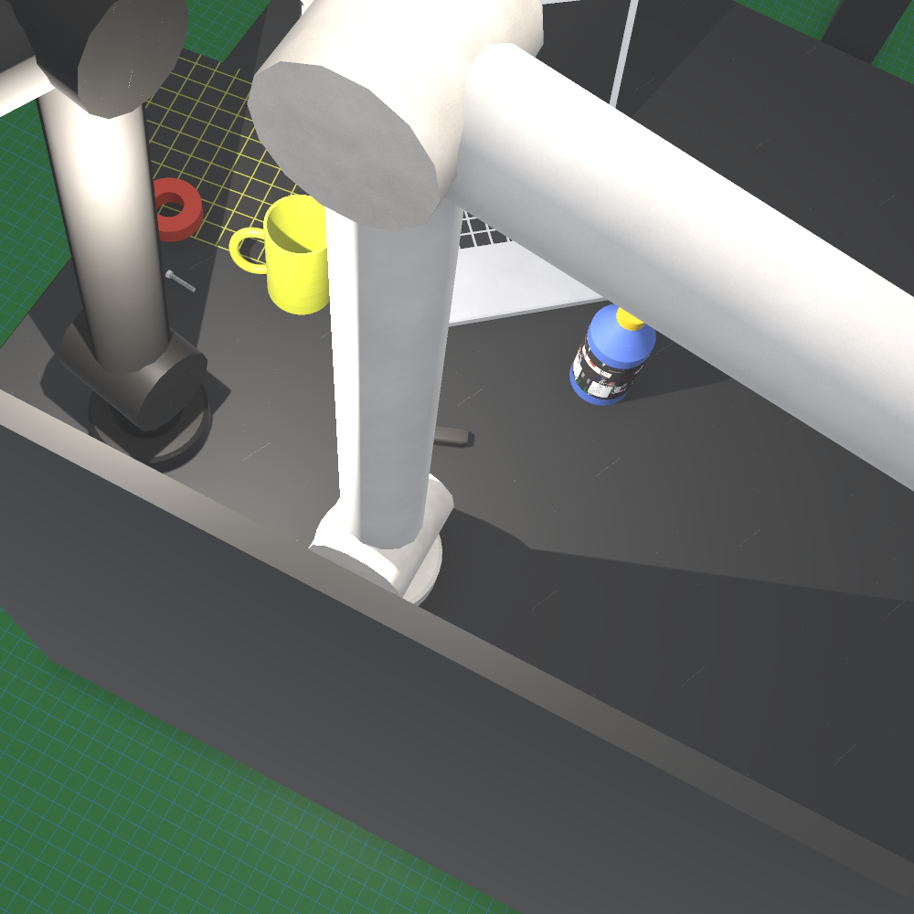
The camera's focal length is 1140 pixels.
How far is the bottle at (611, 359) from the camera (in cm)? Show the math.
Physical size ~ 6.4 cm
Edges: (582, 342), (637, 374)
Size in pixels = sqrt((637 - 582)**2 + (374 - 342)**2) = 64 px
Depth = focal length * physical size / size in pixels = 1140 * 6.4 / 64 = 114.0 cm
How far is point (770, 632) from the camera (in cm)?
114.1
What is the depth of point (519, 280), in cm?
125.1
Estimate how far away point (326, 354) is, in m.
1.20
